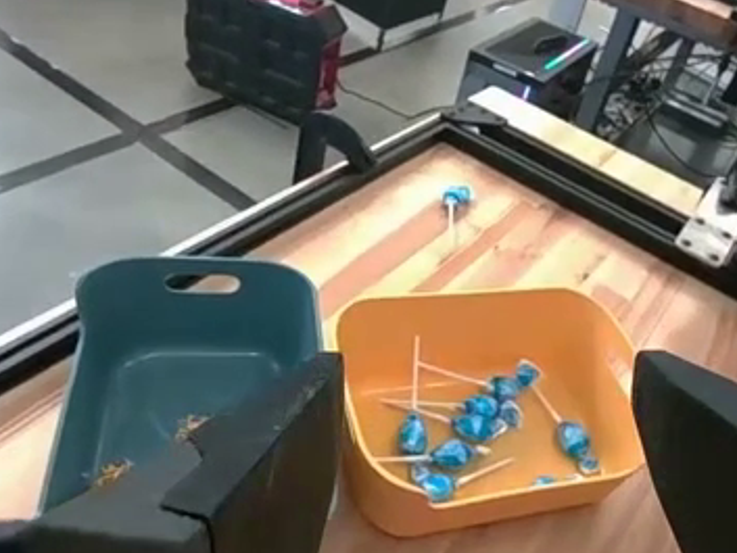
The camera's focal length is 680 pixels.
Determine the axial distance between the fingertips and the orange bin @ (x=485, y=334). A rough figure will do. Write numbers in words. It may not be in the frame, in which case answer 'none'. Thirty-five centimetres
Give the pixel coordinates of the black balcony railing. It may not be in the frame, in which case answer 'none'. none
